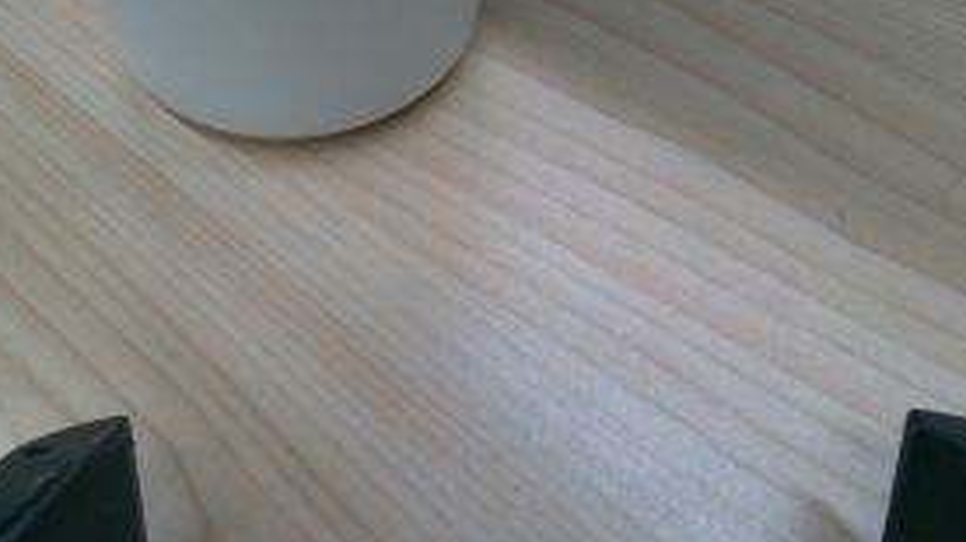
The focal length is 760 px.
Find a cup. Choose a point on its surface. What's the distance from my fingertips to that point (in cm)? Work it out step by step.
Where the fingertips would meet: at (503, 428), depth ≈ 11.2 cm
Cup: at (281, 50), depth ≈ 11.1 cm
Forward = object depth - fingertip depth = 11.1 - 11.2 = -0.1 cm
Right of the fingertips ≈ -3.2 cm
Down from the fingertips ≈ -5.5 cm
Straight-line distance = √(forward² + right² + down²) = √((-0.1)² + (-3.2)² + (-5.5)²) = 6.4 cm
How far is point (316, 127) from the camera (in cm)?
12.5
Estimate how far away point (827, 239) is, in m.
0.121
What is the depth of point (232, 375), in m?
0.110
